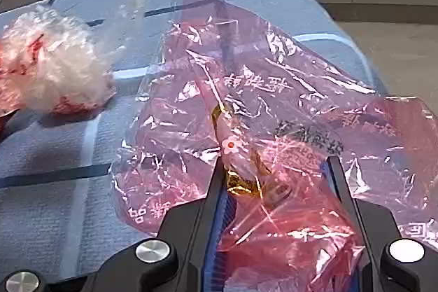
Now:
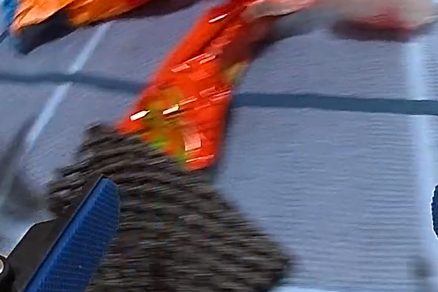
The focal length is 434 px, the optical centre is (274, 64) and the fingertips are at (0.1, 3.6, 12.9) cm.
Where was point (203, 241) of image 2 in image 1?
out of view
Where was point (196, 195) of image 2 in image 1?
out of view
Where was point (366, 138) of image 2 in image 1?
[43, 202]
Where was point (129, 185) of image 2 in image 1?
out of view
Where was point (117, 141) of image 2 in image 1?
out of view
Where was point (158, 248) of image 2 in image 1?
out of view
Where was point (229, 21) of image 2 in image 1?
out of view
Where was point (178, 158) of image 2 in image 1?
out of view
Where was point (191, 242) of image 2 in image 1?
out of view
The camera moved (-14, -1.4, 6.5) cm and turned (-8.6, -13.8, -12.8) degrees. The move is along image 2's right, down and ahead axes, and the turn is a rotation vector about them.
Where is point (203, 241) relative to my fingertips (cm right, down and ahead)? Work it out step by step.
Match in image 1: out of view, so can't triangulate
Depth by eye ~ 14.4 cm
Right of the camera ~ -2.5 cm
Down from the camera ~ 6.3 cm
Offset = (right, down, depth) - fingertips = (-2.5, 6.3, 14.4) - (0.1, 3.6, 12.9) = (-2.6, 2.7, 1.5) cm
If I closed now, would that point be between the fingertips? no
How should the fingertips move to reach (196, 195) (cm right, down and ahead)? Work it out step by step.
Match in image 1: out of view, so can't triangulate
Depth by eye ~ 16.0 cm
Right of the camera ~ -3.0 cm
Down from the camera ~ 5.1 cm
Offset = (right, down, depth) - fingertips = (-3.0, 5.1, 16.0) - (0.1, 3.6, 12.9) = (-3.1, 1.5, 3.1) cm
If I closed now, would that point be between the fingertips? no
